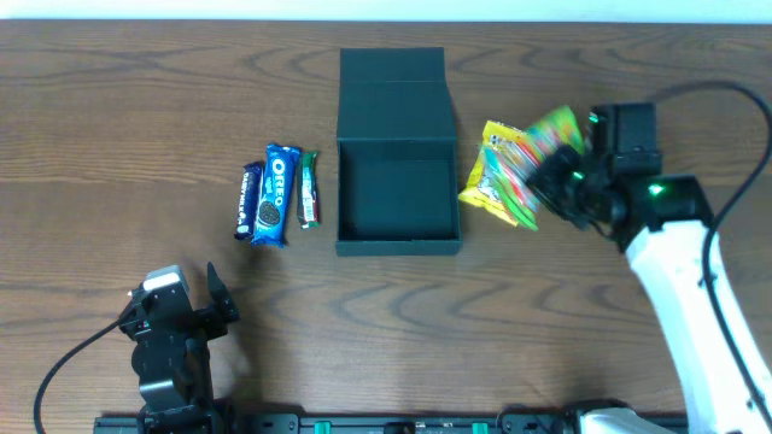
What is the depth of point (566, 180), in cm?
66.2
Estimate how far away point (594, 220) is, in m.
0.696
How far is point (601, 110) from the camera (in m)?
0.580
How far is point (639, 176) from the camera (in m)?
0.522
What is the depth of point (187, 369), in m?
0.592
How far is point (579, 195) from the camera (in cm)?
63.0
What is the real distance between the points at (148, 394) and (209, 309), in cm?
15.0
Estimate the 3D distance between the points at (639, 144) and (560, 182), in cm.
12.7
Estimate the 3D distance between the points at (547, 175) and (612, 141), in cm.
10.8
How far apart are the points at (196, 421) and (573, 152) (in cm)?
54.6
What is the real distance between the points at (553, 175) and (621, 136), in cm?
12.7
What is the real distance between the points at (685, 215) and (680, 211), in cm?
0.5
